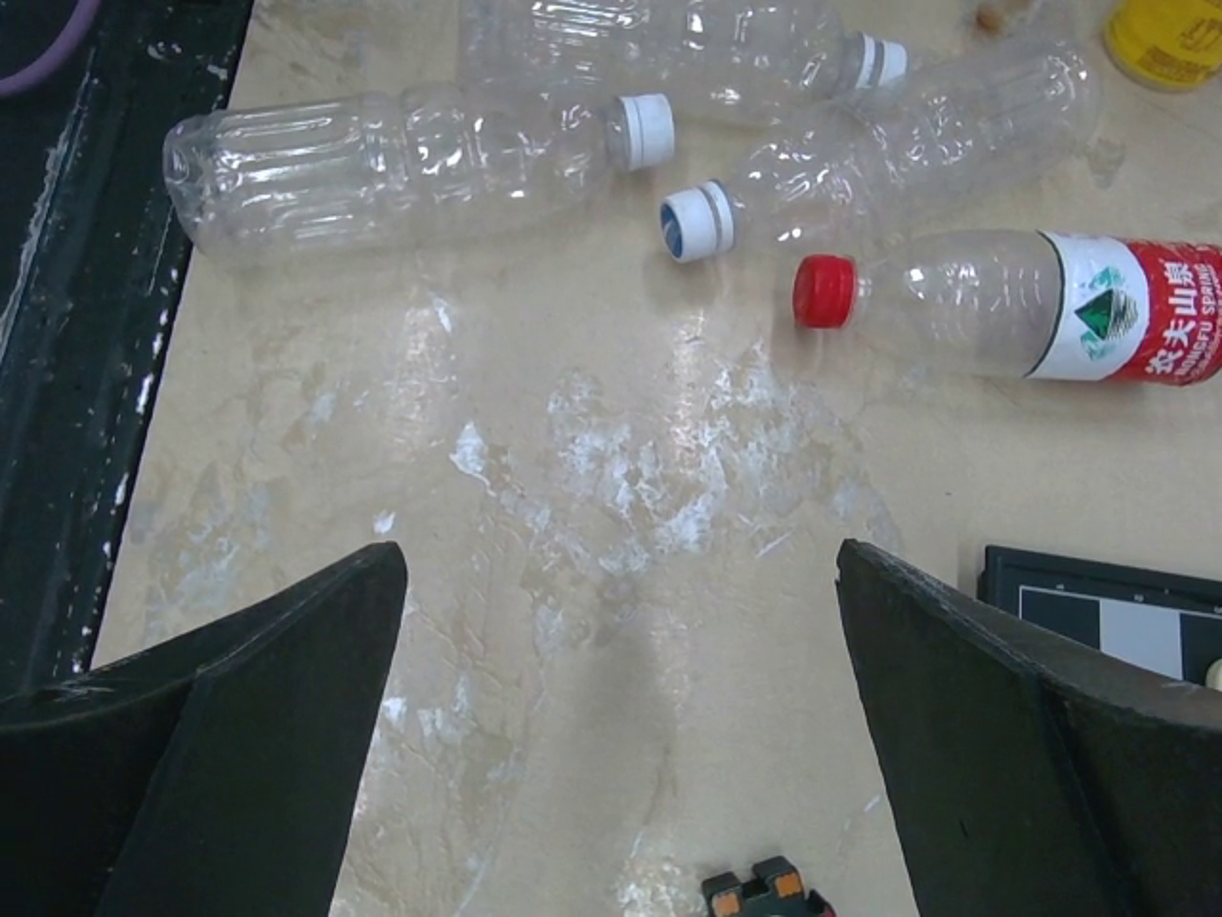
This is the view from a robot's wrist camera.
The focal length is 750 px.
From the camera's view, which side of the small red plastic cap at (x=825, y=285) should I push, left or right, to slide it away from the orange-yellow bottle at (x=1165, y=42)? right
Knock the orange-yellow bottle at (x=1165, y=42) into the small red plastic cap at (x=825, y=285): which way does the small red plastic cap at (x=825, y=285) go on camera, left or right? left
